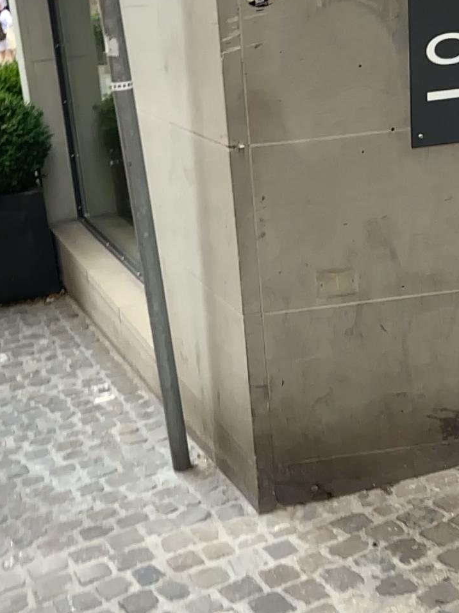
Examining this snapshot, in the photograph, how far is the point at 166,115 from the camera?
3.01m

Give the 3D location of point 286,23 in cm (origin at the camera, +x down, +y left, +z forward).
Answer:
(-70, -14, 255)

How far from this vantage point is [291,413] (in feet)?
9.50

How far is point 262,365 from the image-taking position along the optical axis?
112 inches

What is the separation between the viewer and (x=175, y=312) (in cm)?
332

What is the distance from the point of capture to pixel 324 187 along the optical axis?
2697mm

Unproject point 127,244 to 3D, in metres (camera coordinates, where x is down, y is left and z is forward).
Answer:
(-0.26, 0.44, 4.38)

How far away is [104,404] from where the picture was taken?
401cm

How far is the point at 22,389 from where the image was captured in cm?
428

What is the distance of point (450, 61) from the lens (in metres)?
2.63

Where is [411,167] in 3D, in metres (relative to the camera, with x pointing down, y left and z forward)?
(-0.37, -0.48, 2.71)

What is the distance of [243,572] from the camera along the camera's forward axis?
2665 millimetres
